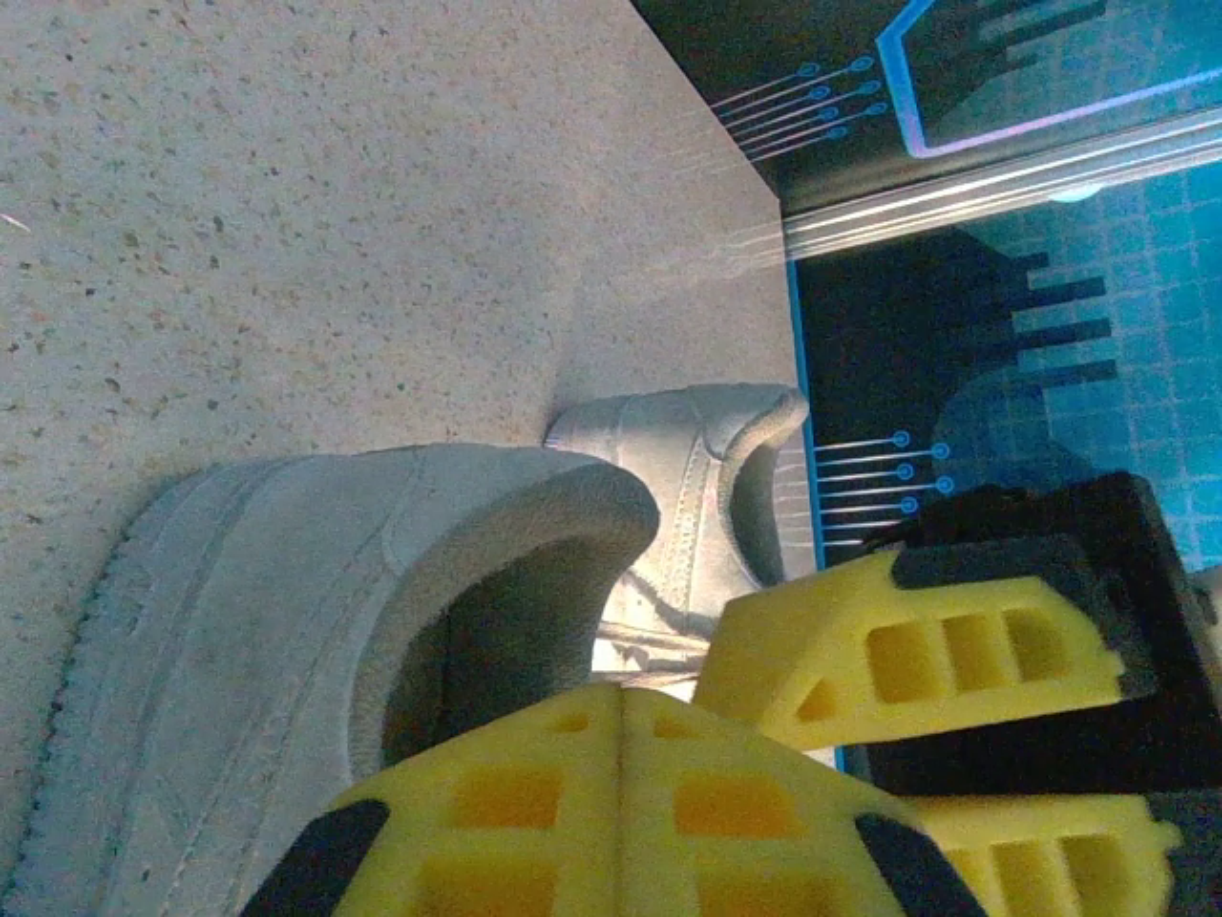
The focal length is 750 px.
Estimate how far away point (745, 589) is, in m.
0.297
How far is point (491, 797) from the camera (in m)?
0.072
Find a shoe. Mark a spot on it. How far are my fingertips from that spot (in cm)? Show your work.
Where the fingertips would meet: at (621, 730), depth: about 9.3 cm
Shoe: at (302, 621), depth: about 12.6 cm
Ahead = object depth - fingertip depth = 12.6 - 9.3 = 3.3 cm
Right of the fingertips: about -5.4 cm
Down from the fingertips: about -0.6 cm
Straight-line distance = sqrt(ahead^2 + right^2 + down^2) = sqrt(3.3^2 + (-5.4)^2 + (-0.6)^2) = 6.4 cm
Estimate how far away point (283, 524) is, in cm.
14.9
